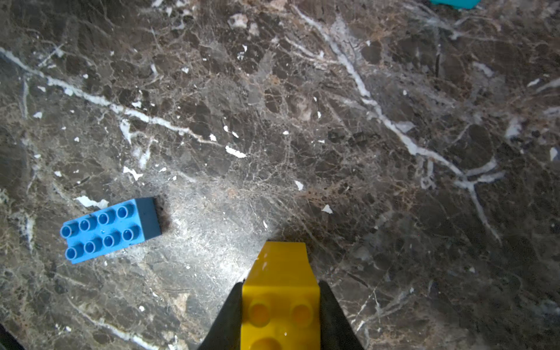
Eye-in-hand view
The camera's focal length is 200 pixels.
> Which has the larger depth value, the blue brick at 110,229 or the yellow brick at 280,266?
The blue brick
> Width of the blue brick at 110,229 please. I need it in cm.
3.1 cm
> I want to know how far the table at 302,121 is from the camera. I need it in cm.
15.8 cm
